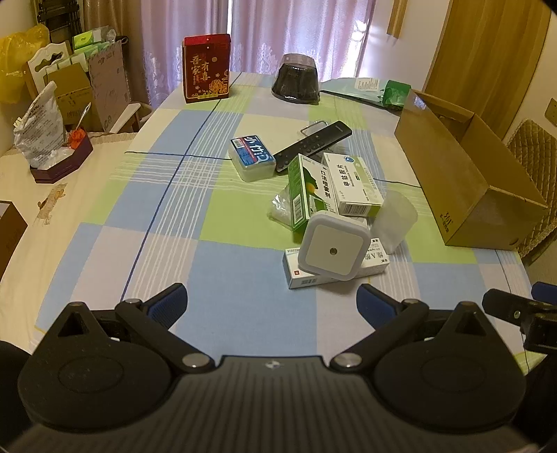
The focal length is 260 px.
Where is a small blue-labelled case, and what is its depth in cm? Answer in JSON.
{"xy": [252, 157], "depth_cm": 38.9}
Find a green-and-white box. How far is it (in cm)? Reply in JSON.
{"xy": [306, 190], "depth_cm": 31.7}
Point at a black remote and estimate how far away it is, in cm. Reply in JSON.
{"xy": [313, 145], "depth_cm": 41.6}
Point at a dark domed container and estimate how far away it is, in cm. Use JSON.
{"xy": [295, 82], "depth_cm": 56.8}
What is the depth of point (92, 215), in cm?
31.9
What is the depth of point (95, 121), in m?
0.903
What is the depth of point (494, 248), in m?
0.348
